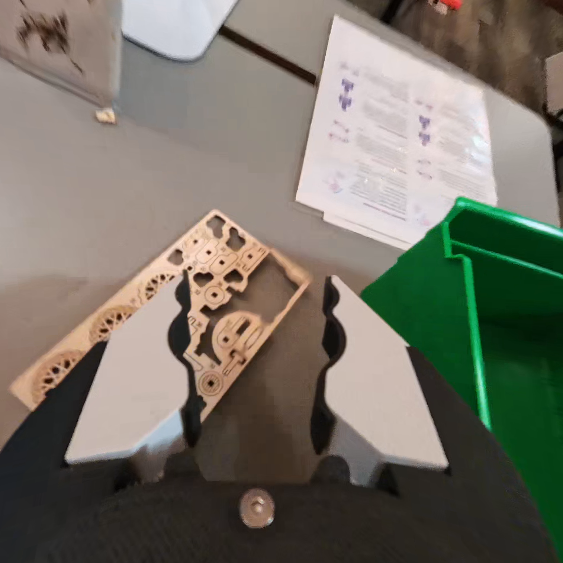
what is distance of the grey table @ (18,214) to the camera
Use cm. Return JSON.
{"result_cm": 17.8}
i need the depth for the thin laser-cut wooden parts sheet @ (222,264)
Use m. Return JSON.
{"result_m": 0.211}
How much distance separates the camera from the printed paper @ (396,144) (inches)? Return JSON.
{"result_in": 13.1}
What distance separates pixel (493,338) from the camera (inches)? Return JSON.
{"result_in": 10.7}
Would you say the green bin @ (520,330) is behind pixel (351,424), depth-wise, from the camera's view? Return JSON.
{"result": true}
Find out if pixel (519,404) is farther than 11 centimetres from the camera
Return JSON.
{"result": true}
